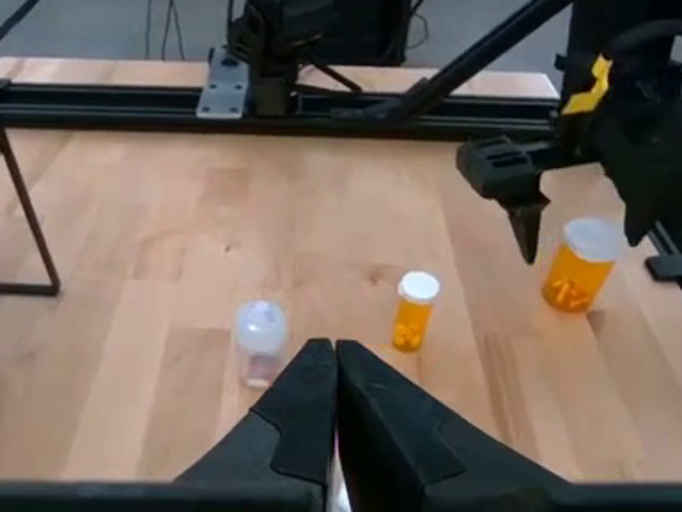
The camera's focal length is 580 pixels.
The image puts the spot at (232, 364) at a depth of 40.9 cm.
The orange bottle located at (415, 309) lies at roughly 40.1 cm from the camera.
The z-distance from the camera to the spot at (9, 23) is 262.5 cm.
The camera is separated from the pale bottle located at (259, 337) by 36.7 cm.
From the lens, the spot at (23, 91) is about 64.2 cm away.
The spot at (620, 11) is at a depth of 34.4 cm.
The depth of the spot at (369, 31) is 174.8 cm.
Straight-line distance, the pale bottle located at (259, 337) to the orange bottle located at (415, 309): 11.0 cm.
